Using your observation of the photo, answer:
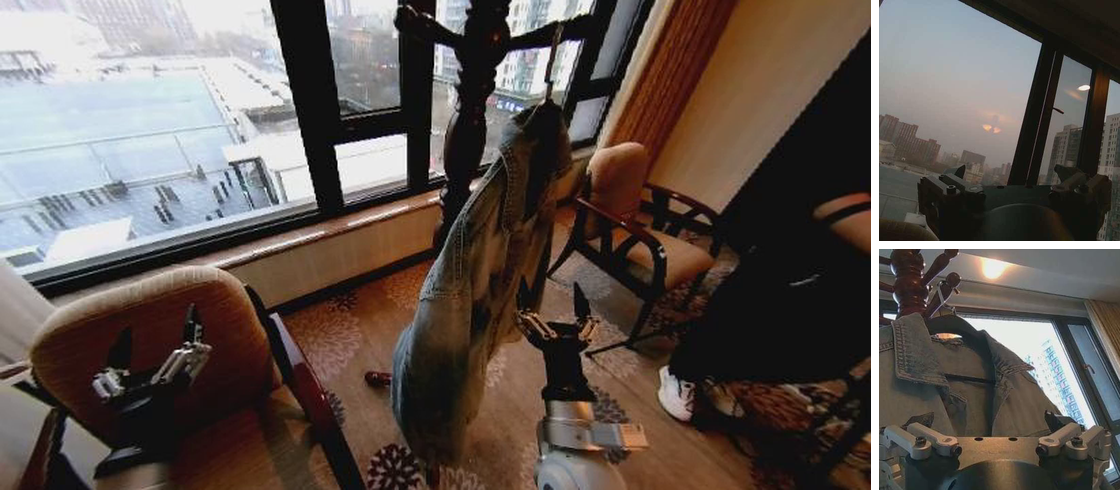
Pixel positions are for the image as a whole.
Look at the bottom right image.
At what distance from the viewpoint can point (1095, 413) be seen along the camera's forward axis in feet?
7.311

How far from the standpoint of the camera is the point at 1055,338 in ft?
8.244

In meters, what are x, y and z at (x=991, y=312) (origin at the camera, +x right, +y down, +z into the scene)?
(-0.077, -0.531, 2.155)

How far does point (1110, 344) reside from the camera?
2.369 metres

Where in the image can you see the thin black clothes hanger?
[968,378]

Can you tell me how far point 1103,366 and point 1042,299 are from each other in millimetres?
957

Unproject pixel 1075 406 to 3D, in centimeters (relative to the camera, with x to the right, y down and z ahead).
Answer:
(70.0, 34.7, 225.0)

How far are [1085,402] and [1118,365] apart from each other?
0.472 m

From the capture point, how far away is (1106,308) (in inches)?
101.85

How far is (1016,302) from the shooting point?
2.177 m

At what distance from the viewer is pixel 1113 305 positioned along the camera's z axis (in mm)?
2650

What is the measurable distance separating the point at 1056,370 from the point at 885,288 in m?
2.001

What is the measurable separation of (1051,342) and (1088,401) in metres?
0.675

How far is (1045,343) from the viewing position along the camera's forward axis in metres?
2.423

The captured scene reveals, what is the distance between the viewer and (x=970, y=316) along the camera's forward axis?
2.070m
